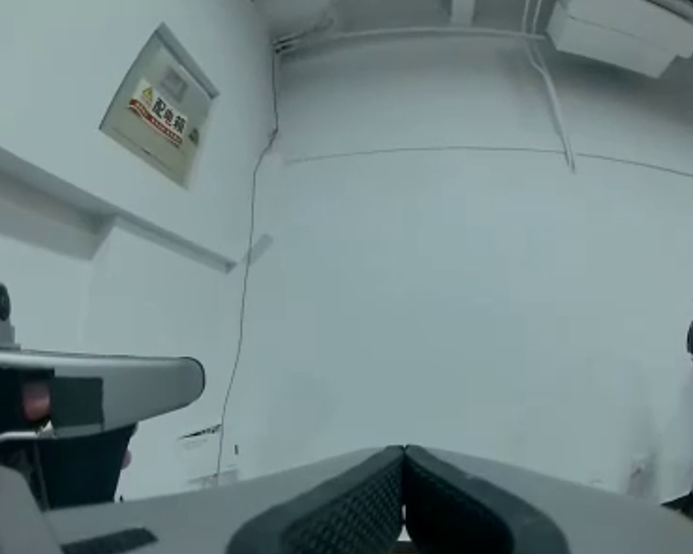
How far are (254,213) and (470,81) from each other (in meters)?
1.438

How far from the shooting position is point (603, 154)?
1147 mm

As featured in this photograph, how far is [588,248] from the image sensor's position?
3.510ft

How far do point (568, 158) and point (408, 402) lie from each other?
1.510 meters

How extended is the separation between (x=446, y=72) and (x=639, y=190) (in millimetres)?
1321

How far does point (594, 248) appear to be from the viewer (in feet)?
3.483

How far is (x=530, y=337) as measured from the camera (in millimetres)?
1058

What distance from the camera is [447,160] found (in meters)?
1.356

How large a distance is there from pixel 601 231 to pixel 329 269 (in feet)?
4.520

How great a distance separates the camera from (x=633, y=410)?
0.819 meters

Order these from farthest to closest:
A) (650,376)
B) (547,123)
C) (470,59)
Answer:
1. (470,59)
2. (547,123)
3. (650,376)

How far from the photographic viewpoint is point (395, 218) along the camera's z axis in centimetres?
135.0

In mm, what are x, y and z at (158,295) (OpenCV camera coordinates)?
(-694, 54, 994)

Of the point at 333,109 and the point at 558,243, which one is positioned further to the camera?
the point at 333,109

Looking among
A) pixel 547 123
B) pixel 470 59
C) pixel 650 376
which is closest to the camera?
pixel 650 376

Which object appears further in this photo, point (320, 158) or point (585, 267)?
point (320, 158)

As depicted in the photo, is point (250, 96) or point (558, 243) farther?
point (250, 96)

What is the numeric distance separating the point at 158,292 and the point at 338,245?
791 millimetres

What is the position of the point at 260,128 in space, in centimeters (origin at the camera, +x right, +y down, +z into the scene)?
(-50.4, -83.7, 156.2)

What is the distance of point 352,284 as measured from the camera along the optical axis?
1326 mm

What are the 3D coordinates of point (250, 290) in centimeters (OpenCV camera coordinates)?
(-48.9, 6.1, 145.7)

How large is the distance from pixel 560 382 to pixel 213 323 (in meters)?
1.585

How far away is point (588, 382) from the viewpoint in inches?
36.57
